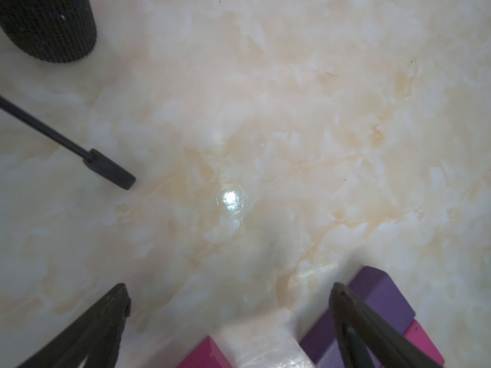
1. For the hand to aim right at the red block @ (206, 355), up or down according to its camera? Reply in plain English.
Down, as the camera sees it.
2. How much do the fingers need to go left or right to get in line with the red block @ (206, 355)? A rough figure will do. Reply in plain English.
Probably 1 centimeter left.
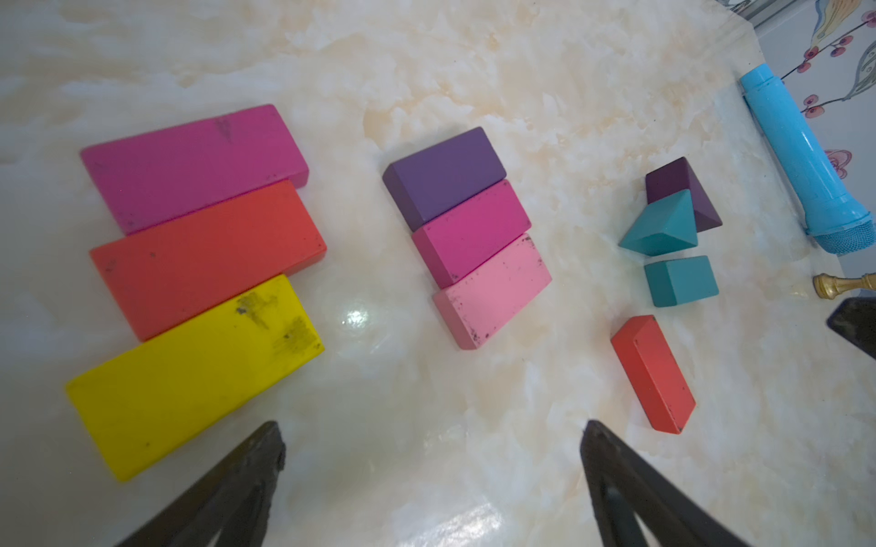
3. For the hand to aim right at the teal triangular block @ (661, 232), up or down according to its camera? Reply in plain English.
Up, as the camera sees it.
4. How much do the fingers need to go left or right to get in line with the teal triangular block @ (661, 232)? A rough figure will do. Reply in plain English.
Probably 14 centimeters right.
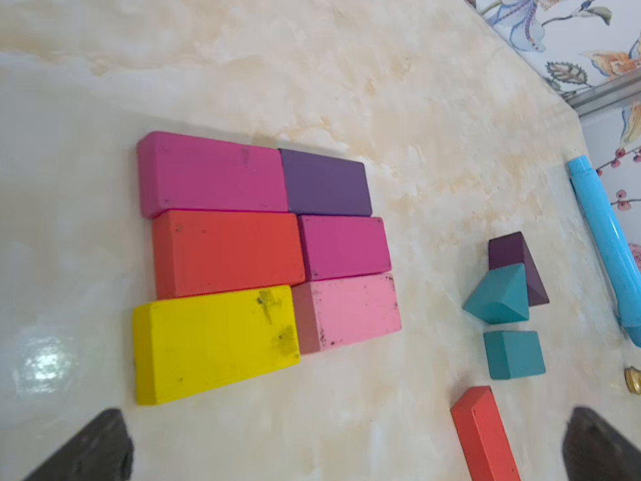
5. For the hand to aim right at the magenta brick @ (193, 171), up or down according to its camera? Reply in plain English.
Up, as the camera sees it.
6. How much do the fingers need to go left or right to get in line with the yellow brick @ (206, 340)? A rough figure will do. Reply in plain English.
Probably 5 centimeters left.
